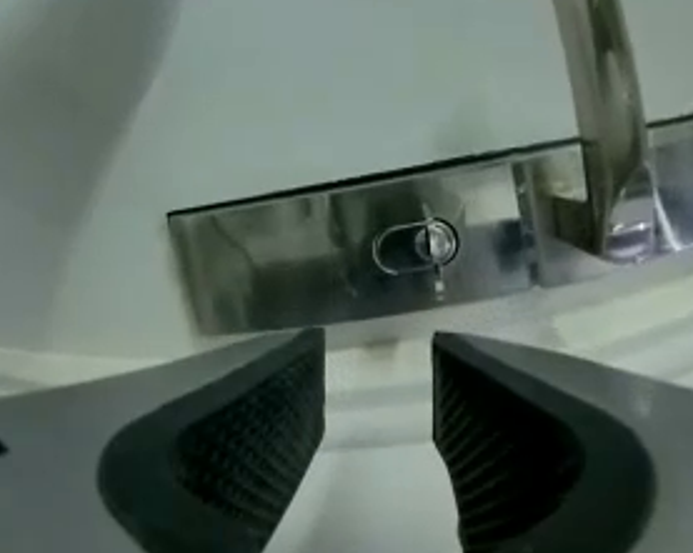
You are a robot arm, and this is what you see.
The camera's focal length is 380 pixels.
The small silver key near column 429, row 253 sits 16.9 cm from the camera.
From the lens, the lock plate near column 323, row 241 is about 17.6 cm away.
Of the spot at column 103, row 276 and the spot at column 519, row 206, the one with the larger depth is the spot at column 103, row 276.
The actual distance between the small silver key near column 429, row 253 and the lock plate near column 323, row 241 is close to 4.8 cm.
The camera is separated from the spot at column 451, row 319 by 17.6 cm.
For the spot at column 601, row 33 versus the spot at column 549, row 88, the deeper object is the spot at column 549, row 88.
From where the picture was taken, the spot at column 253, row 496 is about 9.2 cm away.
